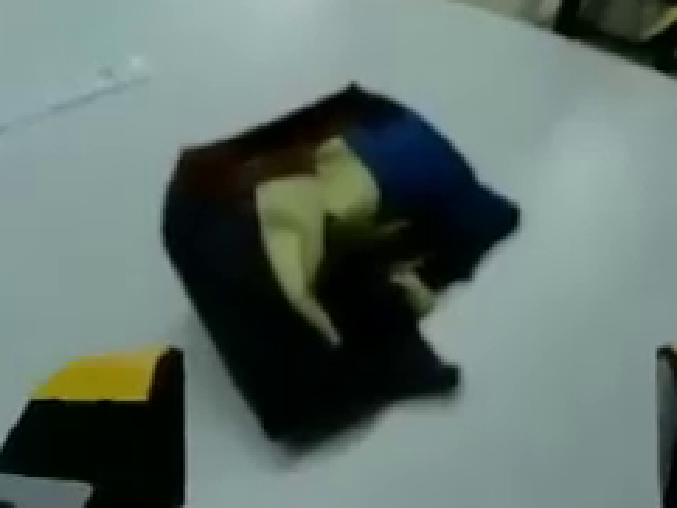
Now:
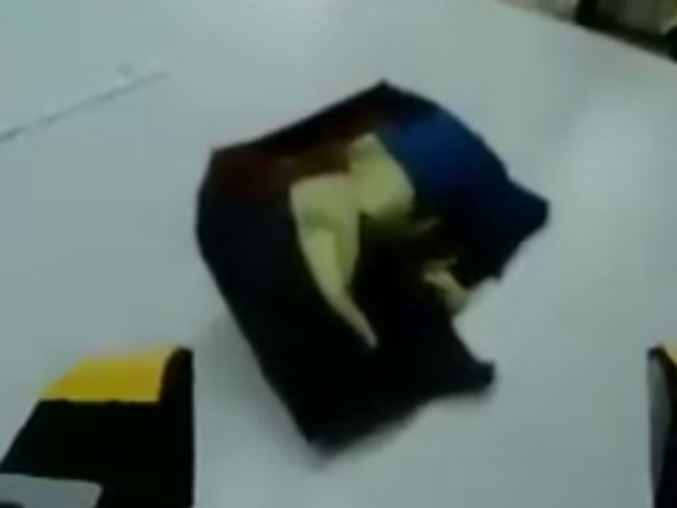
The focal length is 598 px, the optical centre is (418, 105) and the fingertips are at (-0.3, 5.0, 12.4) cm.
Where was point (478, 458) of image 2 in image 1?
[447, 460]
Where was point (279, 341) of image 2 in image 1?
[243, 340]
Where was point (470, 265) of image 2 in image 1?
[438, 267]
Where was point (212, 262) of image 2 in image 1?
[177, 261]
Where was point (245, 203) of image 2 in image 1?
[208, 203]
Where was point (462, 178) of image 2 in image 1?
[430, 181]
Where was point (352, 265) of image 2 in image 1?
[316, 266]
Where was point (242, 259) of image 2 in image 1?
[206, 259]
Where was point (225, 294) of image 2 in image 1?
[190, 293]
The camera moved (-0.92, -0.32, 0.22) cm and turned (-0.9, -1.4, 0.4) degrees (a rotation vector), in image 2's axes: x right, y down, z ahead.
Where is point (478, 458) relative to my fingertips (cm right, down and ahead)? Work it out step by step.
Match in image 1: (447, 460)
Lens distortion: too large to triangulate
Depth by eye ≈ 24.6 cm
Right of the camera ≈ 2.8 cm
Down from the camera ≈ 16.7 cm
From the fingertips = (right, down, depth) − fingertips = (2.8, 16.7, 24.6) − (-0.3, 5.0, 12.4) = (3.1, 11.7, 12.2) cm
Between the fingers? no
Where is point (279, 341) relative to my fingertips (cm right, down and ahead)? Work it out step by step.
Match in image 1: (243, 340)
Lens distortion: too large to triangulate
Depth by eye ≈ 25.2 cm
Right of the camera ≈ -6.4 cm
Down from the camera ≈ 10.7 cm
From the fingertips = (right, down, depth) − fingertips = (-6.4, 10.7, 25.2) − (-0.3, 5.0, 12.4) = (-6.1, 5.7, 12.8) cm
Between the fingers? no
